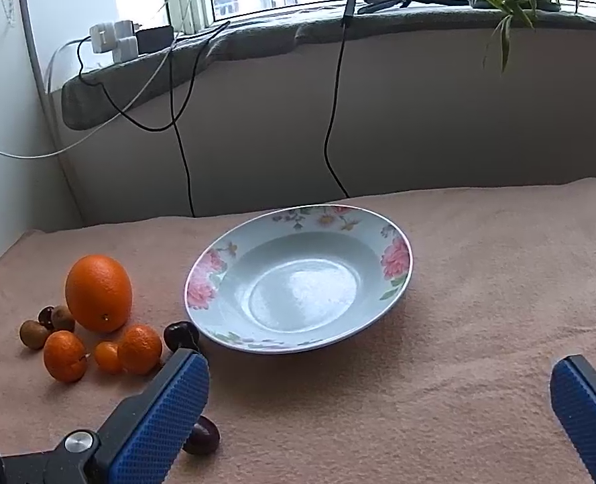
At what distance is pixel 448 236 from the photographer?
0.359m

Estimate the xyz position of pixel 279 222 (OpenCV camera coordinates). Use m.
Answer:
(-0.018, -0.018, 0.387)

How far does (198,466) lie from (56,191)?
2.026 ft

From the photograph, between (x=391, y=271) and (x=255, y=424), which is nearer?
(x=255, y=424)

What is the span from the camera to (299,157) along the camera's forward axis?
0.574 m

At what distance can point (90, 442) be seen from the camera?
0.235ft

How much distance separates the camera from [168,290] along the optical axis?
377mm

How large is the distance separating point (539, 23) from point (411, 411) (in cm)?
50.8

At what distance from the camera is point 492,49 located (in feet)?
1.507

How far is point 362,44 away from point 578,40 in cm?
30.6

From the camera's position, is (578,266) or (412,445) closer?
(412,445)

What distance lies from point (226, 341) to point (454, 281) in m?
0.180

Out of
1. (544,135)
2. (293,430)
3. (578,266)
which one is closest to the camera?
(293,430)

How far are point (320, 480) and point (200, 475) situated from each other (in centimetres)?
7.2

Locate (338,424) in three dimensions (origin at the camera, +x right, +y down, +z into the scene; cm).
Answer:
(2.1, 10.6, 22.5)

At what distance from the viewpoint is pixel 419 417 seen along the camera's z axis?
0.215m

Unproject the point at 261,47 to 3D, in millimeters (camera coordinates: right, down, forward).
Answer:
(-57, -256, 508)

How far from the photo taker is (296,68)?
1.686ft

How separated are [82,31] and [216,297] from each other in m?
0.681

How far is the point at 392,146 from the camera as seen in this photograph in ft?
1.800

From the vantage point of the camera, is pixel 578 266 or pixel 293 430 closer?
pixel 293 430

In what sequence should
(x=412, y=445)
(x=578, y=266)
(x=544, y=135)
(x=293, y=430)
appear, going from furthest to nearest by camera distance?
(x=544, y=135) > (x=578, y=266) > (x=293, y=430) > (x=412, y=445)

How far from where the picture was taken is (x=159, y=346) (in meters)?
0.294
